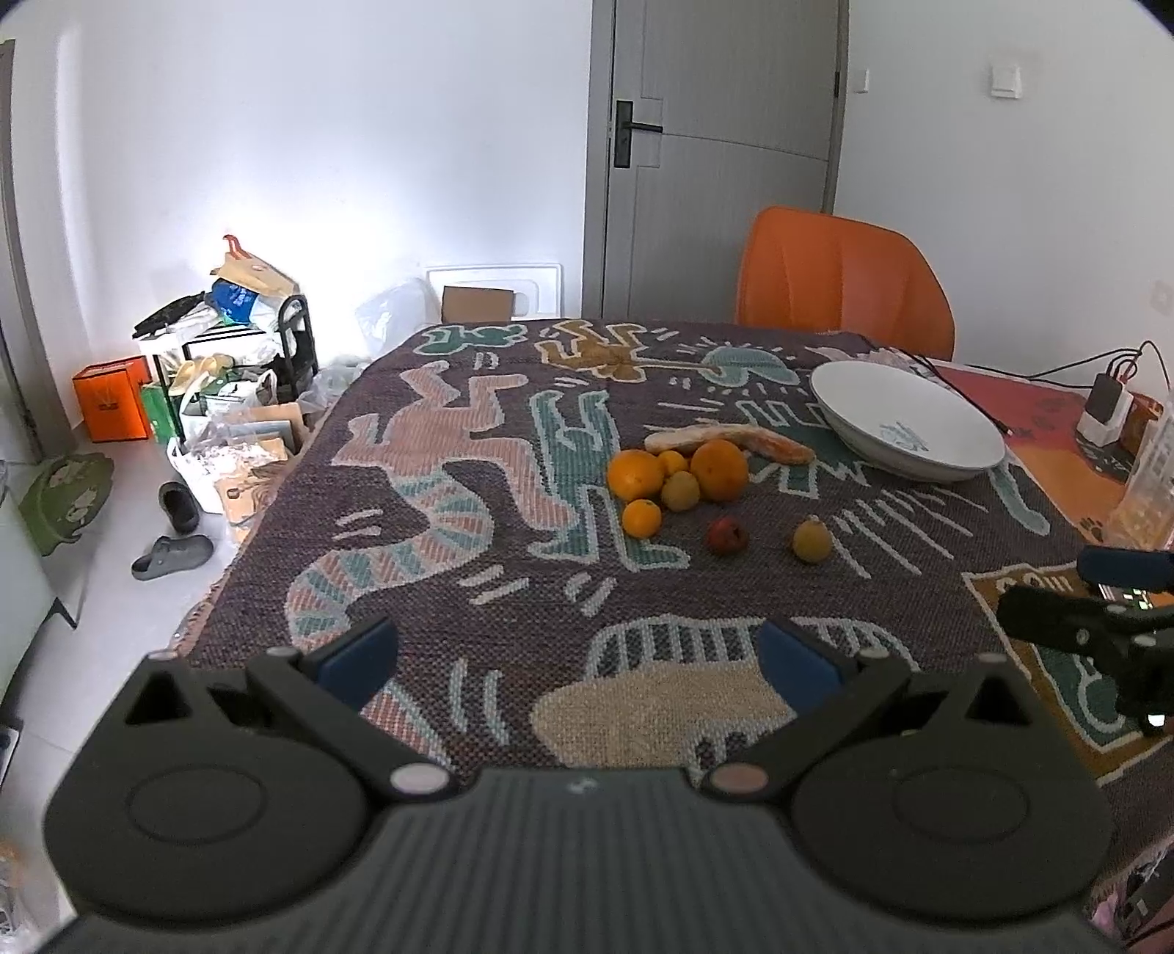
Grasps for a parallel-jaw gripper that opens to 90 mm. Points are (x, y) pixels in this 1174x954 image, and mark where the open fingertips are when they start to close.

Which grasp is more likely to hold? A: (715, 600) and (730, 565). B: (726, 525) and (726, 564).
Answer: B

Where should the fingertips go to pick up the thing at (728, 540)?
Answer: [[671, 544], [781, 547]]

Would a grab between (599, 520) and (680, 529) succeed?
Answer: Yes

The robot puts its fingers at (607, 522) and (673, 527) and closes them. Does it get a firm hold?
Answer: Yes

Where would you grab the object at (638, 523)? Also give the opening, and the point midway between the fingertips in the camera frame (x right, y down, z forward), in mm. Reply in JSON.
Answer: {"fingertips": [[599, 526], [679, 522]], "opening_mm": 52, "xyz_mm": [38, 22, 346]}

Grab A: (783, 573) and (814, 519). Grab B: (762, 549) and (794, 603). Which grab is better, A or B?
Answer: A

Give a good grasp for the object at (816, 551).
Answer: [[762, 541], [853, 553]]

